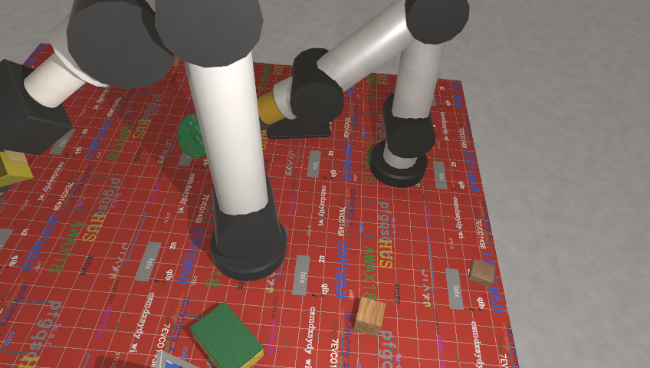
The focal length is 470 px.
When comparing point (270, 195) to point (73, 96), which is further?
point (73, 96)

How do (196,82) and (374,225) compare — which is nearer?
(196,82)

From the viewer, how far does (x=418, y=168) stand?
3.188 feet

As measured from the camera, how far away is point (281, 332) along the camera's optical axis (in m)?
0.76

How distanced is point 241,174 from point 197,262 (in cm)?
26.7

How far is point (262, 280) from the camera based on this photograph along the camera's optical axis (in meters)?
0.82

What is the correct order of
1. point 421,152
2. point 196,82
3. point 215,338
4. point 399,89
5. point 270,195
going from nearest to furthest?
point 196,82 < point 215,338 < point 270,195 < point 399,89 < point 421,152

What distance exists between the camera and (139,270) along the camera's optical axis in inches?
32.26

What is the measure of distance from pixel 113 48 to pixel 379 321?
53.4 cm

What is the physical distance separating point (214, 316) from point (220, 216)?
157mm

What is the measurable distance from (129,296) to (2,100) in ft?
1.27

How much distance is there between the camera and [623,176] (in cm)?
211.4

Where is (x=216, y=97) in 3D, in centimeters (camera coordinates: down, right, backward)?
(-10.0, -12.6, -54.3)

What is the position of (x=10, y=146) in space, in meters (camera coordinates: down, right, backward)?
(-0.043, -0.360, -0.536)

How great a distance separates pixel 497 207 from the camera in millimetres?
1952

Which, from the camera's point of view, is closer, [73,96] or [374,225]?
[374,225]

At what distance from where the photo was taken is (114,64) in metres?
0.49

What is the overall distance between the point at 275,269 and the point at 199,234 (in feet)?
0.54

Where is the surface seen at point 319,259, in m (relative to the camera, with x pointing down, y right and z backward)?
(0.138, -0.010, -0.855)

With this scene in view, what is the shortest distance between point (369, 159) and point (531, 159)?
1.41 m

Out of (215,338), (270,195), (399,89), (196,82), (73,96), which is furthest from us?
(73,96)

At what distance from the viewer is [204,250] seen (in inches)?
33.60

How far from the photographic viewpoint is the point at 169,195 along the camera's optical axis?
3.054 feet
